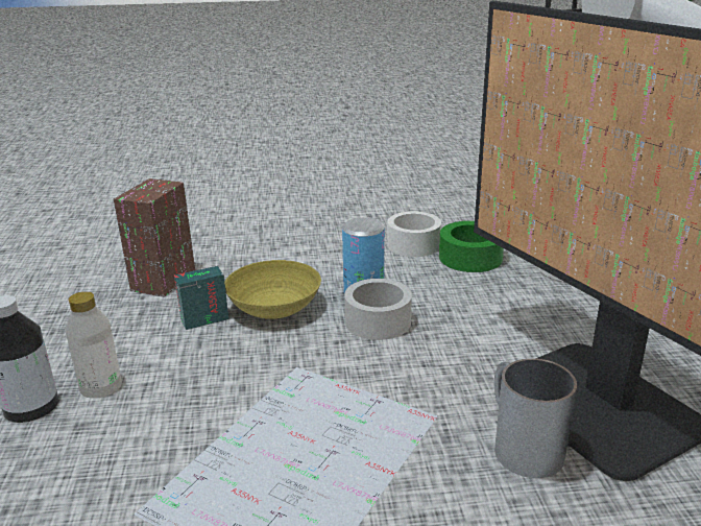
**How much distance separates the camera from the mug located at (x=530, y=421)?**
Approximately 719 mm

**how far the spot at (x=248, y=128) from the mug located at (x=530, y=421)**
Approximately 1476 mm

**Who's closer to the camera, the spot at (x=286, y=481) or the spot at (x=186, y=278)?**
The spot at (x=286, y=481)

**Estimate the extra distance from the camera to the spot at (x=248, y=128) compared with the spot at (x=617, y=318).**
Approximately 1197 mm

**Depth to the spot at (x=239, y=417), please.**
Approximately 852 mm

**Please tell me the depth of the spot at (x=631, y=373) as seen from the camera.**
Approximately 814 mm

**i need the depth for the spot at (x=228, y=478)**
Approximately 760 mm

